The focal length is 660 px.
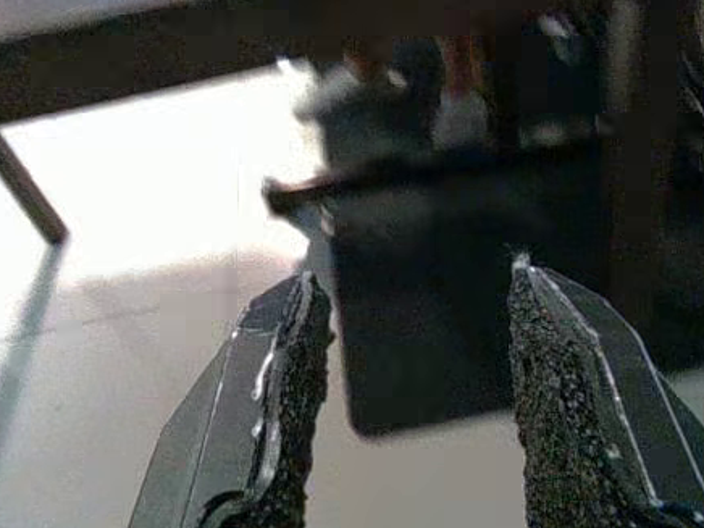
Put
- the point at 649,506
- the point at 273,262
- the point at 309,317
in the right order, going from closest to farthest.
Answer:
the point at 649,506 < the point at 309,317 < the point at 273,262

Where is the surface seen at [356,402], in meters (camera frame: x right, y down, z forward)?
(0.005, 0.191, 0.930)

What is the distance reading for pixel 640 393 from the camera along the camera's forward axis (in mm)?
77

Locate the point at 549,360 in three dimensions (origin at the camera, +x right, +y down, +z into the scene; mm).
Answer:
(27, 13, 92)

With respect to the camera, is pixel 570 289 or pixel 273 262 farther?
pixel 273 262

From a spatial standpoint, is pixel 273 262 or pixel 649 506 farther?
pixel 273 262

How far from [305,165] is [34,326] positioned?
58.1cm

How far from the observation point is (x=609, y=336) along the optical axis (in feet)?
0.282

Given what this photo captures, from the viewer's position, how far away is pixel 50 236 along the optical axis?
1.308 m

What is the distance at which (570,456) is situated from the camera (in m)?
0.081

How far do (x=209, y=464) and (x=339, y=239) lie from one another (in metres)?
1.098

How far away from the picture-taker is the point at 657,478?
68mm

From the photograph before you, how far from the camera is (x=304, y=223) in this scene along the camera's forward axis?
1214 millimetres

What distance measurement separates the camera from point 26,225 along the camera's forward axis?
4.548ft

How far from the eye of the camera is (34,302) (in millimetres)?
1202

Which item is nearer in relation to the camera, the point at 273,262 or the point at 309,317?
the point at 309,317

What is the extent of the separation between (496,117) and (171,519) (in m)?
1.220

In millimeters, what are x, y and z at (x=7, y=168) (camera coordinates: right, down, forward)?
(-645, -178, 1211)

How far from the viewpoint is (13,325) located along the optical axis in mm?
1169

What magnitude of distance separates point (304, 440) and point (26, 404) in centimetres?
109.1

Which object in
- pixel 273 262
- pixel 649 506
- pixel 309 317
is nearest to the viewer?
pixel 649 506

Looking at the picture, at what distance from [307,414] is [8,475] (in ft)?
3.360
